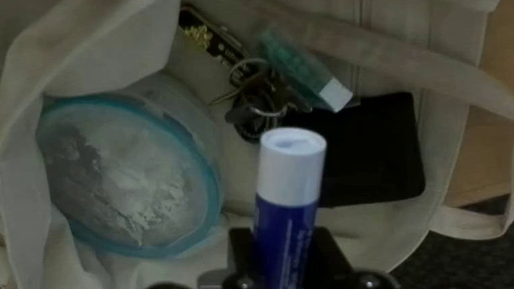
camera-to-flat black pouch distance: 37cm
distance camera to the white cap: 14cm
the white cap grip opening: 2cm
